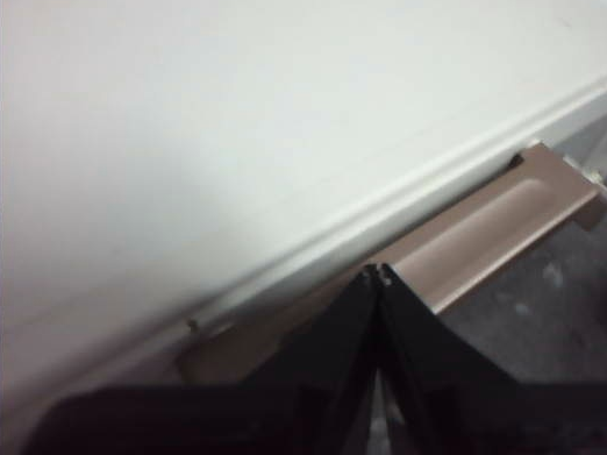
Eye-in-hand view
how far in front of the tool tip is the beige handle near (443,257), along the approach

2.7 cm

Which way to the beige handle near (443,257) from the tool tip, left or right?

Right

